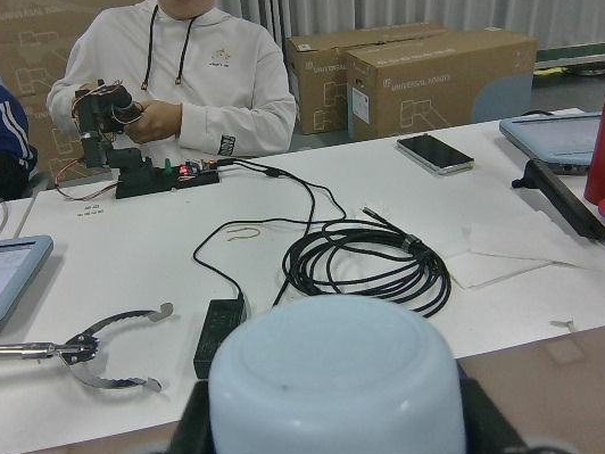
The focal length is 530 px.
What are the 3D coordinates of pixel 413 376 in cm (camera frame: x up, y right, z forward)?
(-3.1, 2.3, 11.0)

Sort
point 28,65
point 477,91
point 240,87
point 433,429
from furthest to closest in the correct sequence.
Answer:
point 477,91, point 28,65, point 240,87, point 433,429

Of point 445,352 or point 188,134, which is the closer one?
point 445,352

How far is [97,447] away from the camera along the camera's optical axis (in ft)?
1.474

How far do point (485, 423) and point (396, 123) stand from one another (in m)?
2.618

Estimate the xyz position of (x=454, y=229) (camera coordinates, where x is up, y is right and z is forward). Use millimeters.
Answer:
(-3, 236, 826)

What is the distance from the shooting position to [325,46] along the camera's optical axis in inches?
113.15

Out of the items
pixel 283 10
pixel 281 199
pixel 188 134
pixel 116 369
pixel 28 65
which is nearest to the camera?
pixel 116 369

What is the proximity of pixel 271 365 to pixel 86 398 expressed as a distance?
555mm

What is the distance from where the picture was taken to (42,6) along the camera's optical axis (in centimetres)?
237.3

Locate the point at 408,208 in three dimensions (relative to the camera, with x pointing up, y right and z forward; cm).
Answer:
(3.0, 17.7, 88.5)

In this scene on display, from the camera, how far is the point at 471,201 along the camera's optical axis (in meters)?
0.891

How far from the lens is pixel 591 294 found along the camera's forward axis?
68.1 centimetres

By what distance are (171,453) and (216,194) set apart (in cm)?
88.4

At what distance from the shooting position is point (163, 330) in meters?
0.679

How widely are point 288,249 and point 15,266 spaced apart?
0.396 metres

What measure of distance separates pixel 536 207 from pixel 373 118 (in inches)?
72.83

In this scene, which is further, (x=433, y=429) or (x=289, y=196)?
(x=289, y=196)

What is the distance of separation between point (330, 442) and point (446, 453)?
0.096ft

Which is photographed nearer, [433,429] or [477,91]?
[433,429]

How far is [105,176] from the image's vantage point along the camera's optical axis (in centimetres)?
107.3

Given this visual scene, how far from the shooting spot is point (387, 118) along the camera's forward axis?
2617mm

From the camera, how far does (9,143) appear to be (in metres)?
1.223
